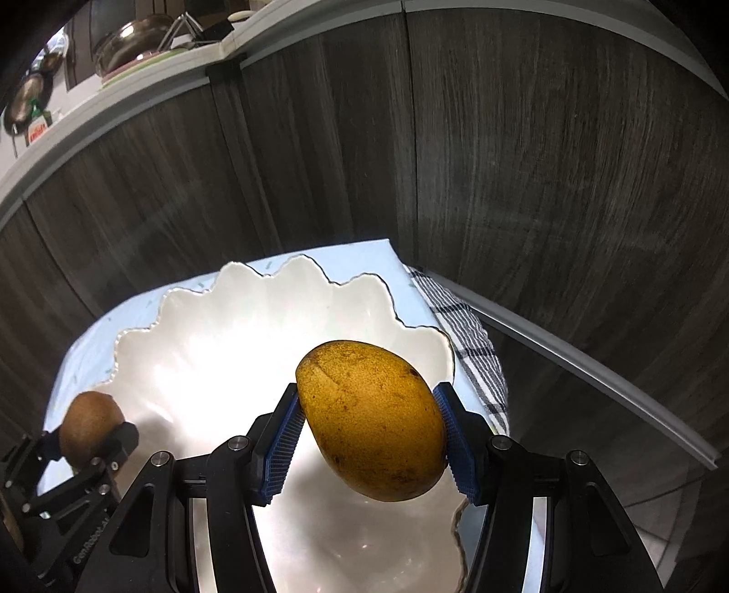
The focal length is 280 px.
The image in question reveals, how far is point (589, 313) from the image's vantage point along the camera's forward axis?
0.707 ft

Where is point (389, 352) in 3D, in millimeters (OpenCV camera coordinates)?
(8, 15, 112)

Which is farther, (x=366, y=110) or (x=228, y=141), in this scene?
(x=228, y=141)

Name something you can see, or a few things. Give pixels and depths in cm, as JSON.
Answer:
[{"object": "golden-yellow mango", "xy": [374, 420], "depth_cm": 8.6}, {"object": "black-and-white checked towel", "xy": [474, 347], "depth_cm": 22.2}, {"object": "cabinet fronts", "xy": [547, 160], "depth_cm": 16.6}]

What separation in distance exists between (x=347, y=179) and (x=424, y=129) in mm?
147

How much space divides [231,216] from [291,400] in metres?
0.532

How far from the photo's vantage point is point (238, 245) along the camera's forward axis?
1.811ft

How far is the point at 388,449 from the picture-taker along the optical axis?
8.1 centimetres

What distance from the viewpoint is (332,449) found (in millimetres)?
87

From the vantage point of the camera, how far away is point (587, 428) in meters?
0.289

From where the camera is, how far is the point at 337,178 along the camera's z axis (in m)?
0.359

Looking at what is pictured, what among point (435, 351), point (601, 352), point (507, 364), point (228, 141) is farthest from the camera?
point (228, 141)

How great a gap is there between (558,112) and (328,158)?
0.295 m

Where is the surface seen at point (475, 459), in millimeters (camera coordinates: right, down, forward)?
(30, 40, 67)

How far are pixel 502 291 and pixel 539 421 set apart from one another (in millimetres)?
243

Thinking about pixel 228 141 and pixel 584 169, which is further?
pixel 228 141

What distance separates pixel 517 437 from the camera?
0.426 m

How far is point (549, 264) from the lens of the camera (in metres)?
0.224
